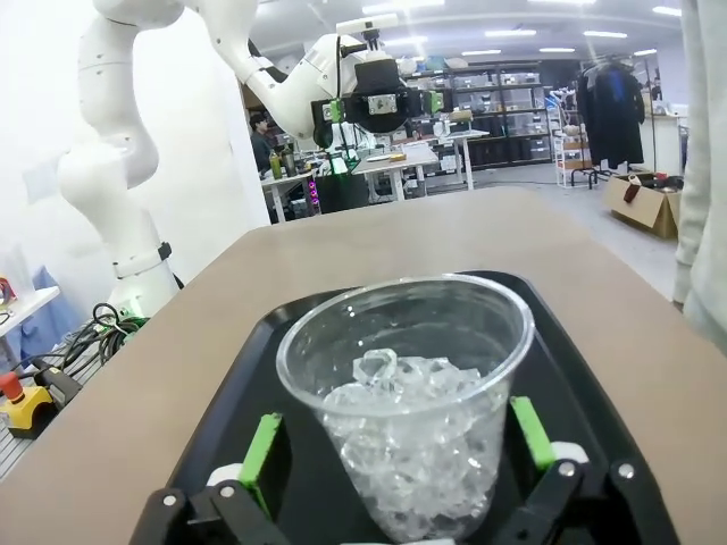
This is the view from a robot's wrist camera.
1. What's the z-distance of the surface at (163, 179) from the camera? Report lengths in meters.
~1.643m.
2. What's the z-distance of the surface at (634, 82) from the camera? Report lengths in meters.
~2.990m.
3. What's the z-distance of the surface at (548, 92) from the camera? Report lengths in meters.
~5.056m.
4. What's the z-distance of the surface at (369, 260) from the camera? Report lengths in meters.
~0.530m.
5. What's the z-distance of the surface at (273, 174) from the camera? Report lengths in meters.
~2.802m.
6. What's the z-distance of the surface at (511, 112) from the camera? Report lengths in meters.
~5.183m.
